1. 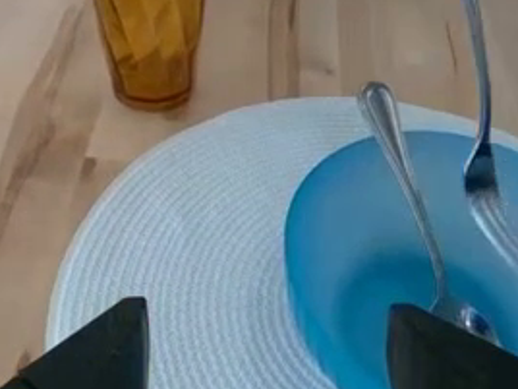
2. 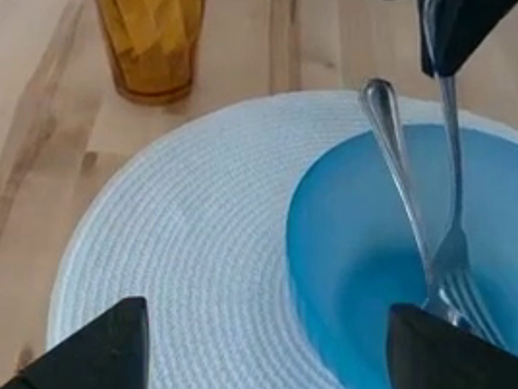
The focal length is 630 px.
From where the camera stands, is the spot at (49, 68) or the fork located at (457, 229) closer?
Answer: The fork located at (457, 229)
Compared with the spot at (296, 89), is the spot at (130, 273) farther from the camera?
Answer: No
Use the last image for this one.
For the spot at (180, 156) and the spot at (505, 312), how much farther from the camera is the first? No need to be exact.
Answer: 74 millimetres
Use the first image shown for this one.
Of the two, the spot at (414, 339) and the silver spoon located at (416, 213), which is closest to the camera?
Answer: The spot at (414, 339)
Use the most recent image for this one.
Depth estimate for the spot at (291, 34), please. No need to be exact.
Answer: 541 millimetres
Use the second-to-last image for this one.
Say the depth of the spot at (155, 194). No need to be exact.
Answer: 404 millimetres
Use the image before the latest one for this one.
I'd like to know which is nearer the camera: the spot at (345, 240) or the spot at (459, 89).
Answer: The spot at (345, 240)
